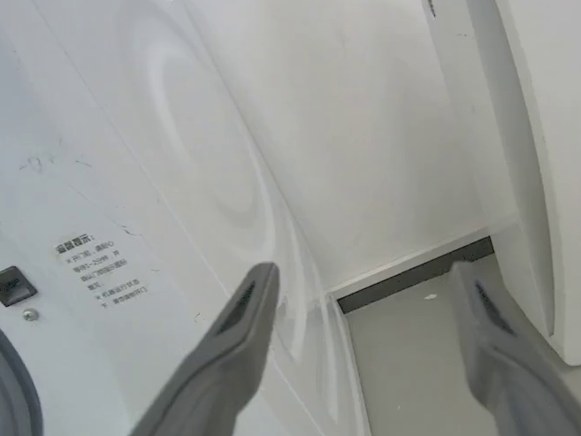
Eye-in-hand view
### What is the distance between the camera and the spot at [321, 432]?
The z-distance from the camera to the spot at [321, 432] is 40.0 centimeters.

### What is the distance between the camera and the spot at [196, 31]?
The z-distance from the camera to the spot at [196, 31] is 69.5 centimeters.

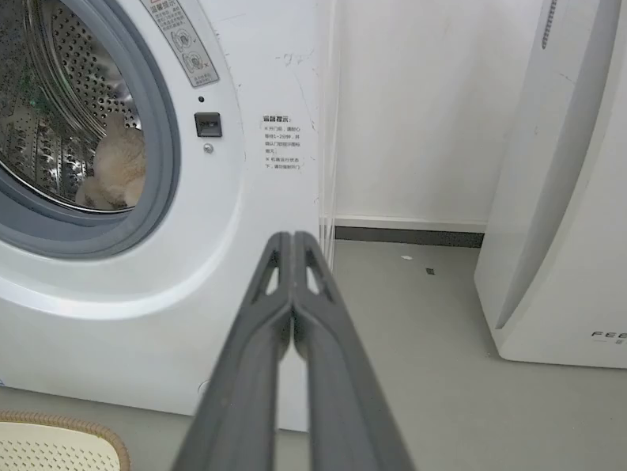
### What is the distance between the camera and the spot at [28, 165]?
The z-distance from the camera to the spot at [28, 165] is 53.5 centimeters.

### What is the distance between the camera and the plush toy at pixel [117, 169]?
The z-distance from the camera to the plush toy at pixel [117, 169] is 60.1 centimeters.

